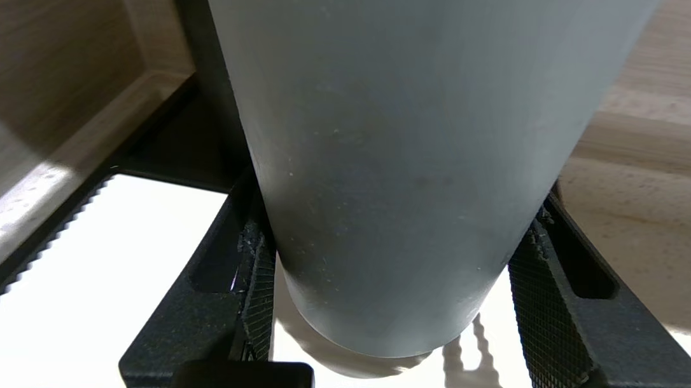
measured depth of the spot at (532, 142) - 6 cm
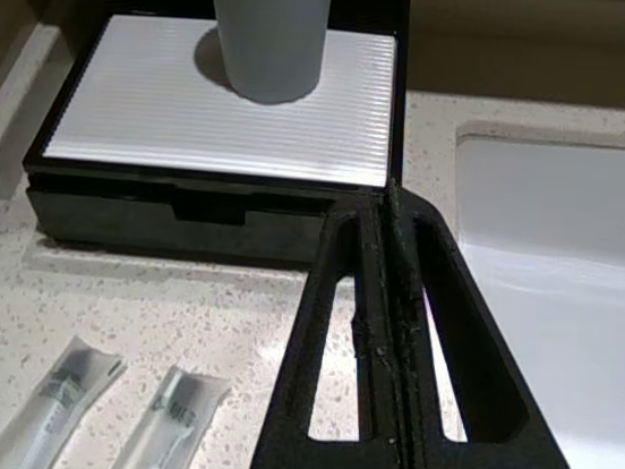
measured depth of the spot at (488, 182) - 58 cm
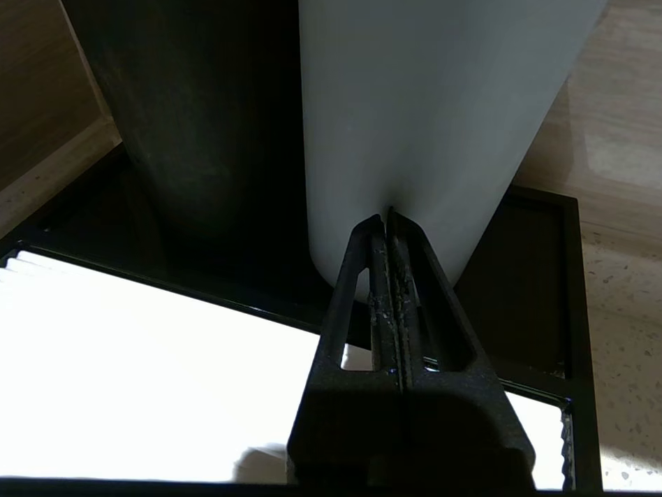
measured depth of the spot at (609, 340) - 22 cm
